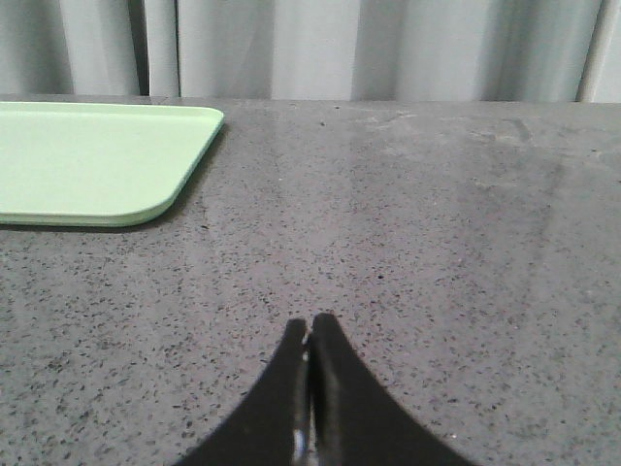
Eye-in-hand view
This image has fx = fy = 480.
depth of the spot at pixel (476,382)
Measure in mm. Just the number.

204

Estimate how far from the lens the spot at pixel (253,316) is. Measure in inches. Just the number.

9.4

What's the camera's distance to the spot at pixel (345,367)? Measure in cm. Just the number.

8.7

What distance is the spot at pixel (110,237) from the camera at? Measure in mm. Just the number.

306

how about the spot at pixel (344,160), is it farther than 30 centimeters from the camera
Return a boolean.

true

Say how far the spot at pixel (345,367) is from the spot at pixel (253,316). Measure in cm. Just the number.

15.8

